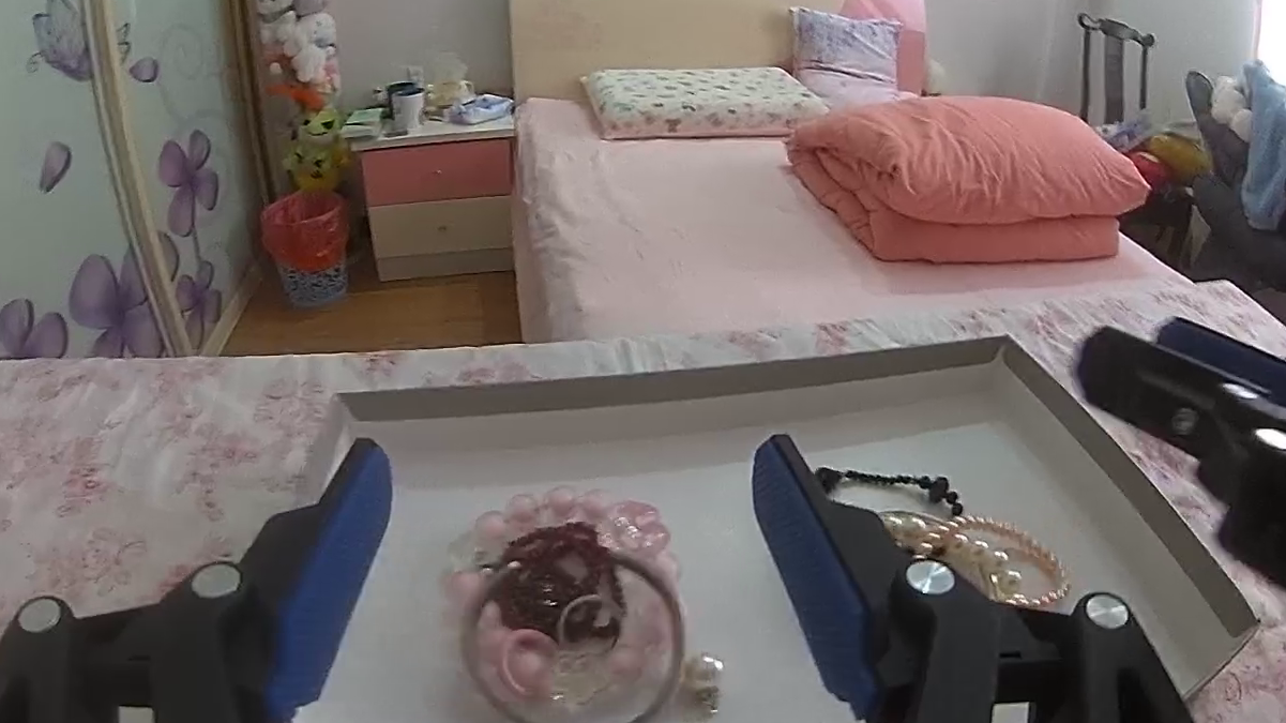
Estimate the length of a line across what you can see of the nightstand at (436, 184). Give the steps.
True size ≈ 46.2 cm
Edge pixels: (431, 122), (444, 275)
Size in the image = √((444 - 431)² + (275 - 122)²) = 154 px
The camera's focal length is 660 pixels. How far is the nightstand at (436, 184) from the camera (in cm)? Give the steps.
Depth = focal length · true size / size in the image = 660 · 46.2 / 154 = 198.0 cm
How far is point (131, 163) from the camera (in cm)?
119.7
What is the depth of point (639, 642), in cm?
18.4
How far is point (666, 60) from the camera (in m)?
2.03
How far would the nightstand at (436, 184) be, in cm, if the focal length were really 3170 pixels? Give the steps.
Depth = focal length · true size / size in the image = 3170 · 46.2 / 154 = 951.0 cm
